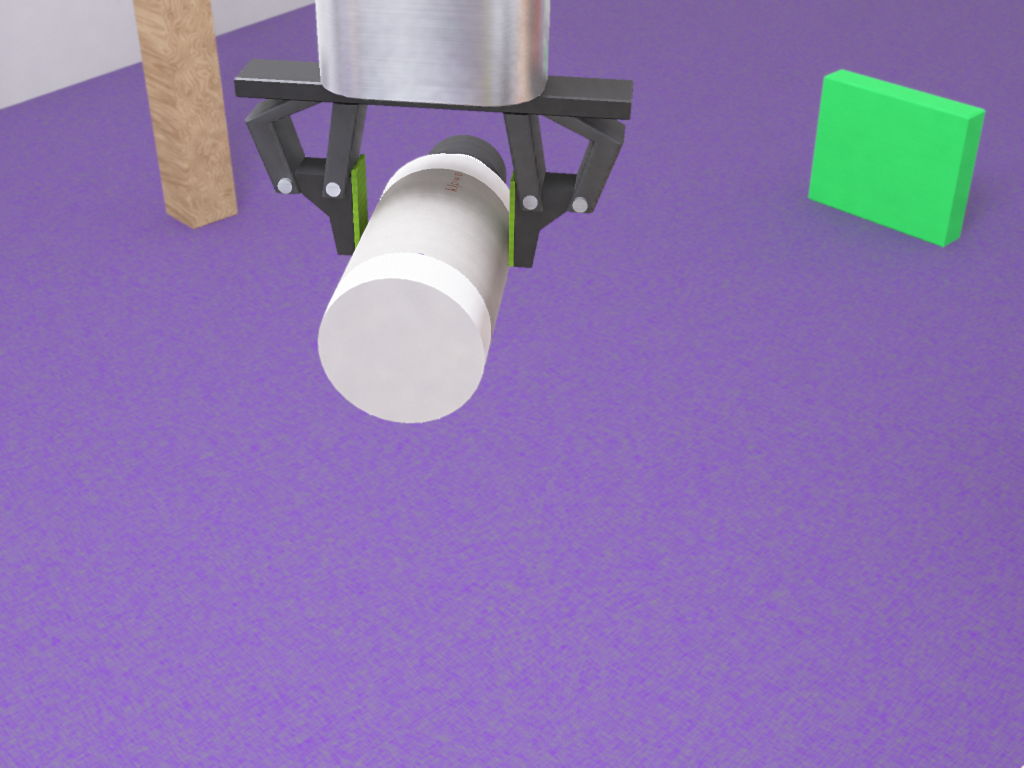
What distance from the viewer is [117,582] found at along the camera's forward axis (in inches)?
72.12

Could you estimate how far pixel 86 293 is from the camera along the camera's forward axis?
2559 mm

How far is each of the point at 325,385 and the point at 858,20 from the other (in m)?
2.57

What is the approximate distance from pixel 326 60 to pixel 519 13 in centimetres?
5.7

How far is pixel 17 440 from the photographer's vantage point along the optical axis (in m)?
2.13

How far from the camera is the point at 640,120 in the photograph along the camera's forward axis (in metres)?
3.35

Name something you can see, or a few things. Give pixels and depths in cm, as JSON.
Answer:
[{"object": "bottle", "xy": [423, 287], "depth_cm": 34.7}]

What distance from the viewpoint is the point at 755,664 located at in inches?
66.62

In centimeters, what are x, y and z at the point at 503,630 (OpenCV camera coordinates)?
(-1.2, 33.4, 174.7)

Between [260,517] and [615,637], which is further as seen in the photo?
[260,517]

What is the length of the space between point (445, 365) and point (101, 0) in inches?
140.59

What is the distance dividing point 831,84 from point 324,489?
1476 millimetres

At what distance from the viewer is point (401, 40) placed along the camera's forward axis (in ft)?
1.16

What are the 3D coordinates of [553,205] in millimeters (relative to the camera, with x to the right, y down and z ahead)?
(13, -54, 391)

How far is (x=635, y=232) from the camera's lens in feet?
9.14

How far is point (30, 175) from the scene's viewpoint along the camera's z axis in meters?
3.06

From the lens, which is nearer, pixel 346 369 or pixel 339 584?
pixel 346 369

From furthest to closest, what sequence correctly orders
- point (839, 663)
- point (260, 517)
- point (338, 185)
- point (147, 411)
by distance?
point (147, 411) → point (260, 517) → point (839, 663) → point (338, 185)
